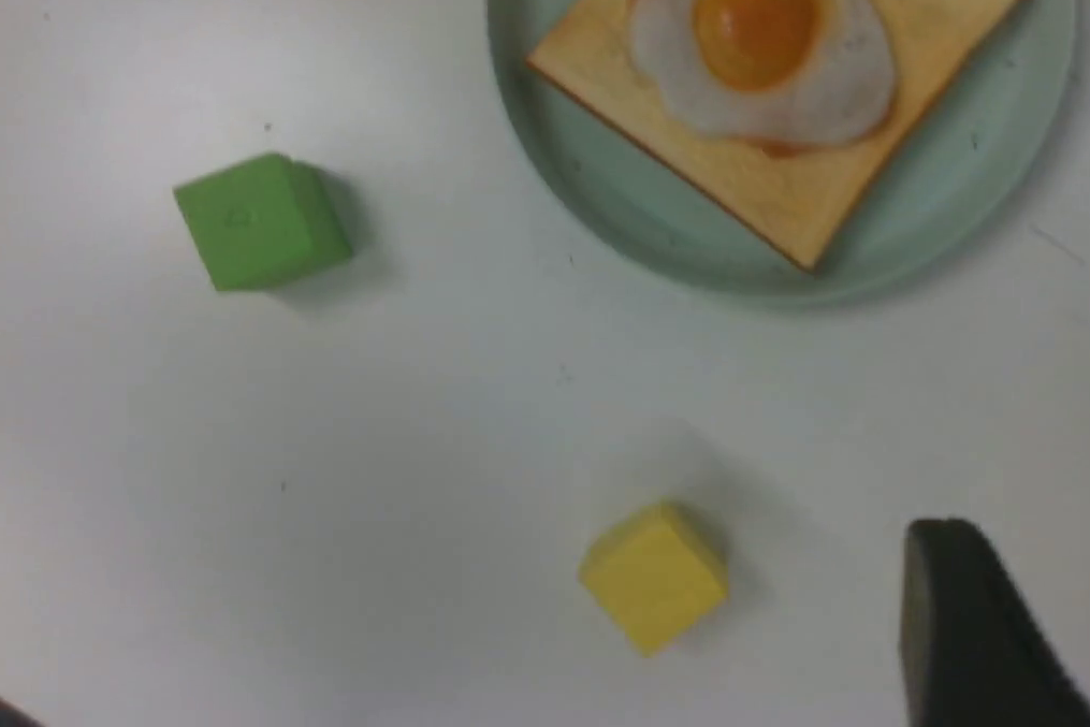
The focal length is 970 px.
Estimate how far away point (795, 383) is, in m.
0.34
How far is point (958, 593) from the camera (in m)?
0.09
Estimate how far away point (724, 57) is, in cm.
30.8
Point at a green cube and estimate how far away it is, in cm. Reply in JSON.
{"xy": [256, 207], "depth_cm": 30.0}
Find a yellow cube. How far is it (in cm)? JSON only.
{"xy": [652, 575], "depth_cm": 31.0}
